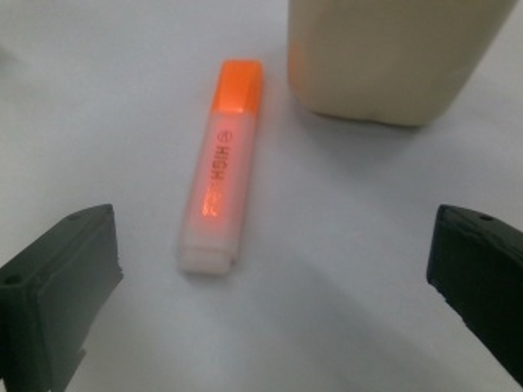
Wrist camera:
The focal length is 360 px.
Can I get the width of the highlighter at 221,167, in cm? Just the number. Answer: 2.3
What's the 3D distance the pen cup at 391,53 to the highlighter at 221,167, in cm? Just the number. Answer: 8.3
